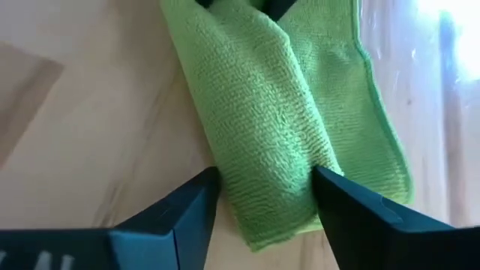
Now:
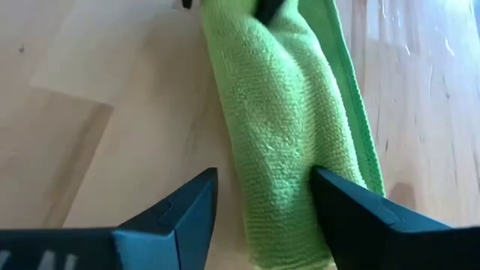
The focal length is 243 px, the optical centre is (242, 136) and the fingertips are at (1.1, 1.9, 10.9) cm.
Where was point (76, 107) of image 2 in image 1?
[17, 60]
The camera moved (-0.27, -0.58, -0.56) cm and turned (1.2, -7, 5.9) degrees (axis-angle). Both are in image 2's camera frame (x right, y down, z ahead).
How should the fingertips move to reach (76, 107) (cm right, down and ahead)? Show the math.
Match in image 1: (17, 60)
Lens distortion: small
With the camera's turn undone = (17, 60) rotated by (-1.2, 7, -5.9) degrees = (62, 92)
Shift in y = 92 - 107 = -15 px
Pixels from centre = 92 - 136 = -44 px
Depth = (focal length × move down - pixels from centre × move ahead) / shift = (243 × (-0.58) - (-44) × (-0.56)) / (-15) = (-140.94 - 24.64) / (-15) = -165.58 / (-15) = 11.0 cm
Right of the camera = (x - centre x) × depth / focal length = (76 - 242) × 11.0 / 243 = -7.5 cm
Down from the camera = (y - centre y) × depth / focal length = (107 - 136) × 11.0 / 243 = -1.3 cm
Offset = (right, down, depth) - fingertips = (-7.5, -1.3, 11.0) - (1.1, 1.9, 10.9) = (-8.6, -3.2, 0.1) cm
Between the fingers? no
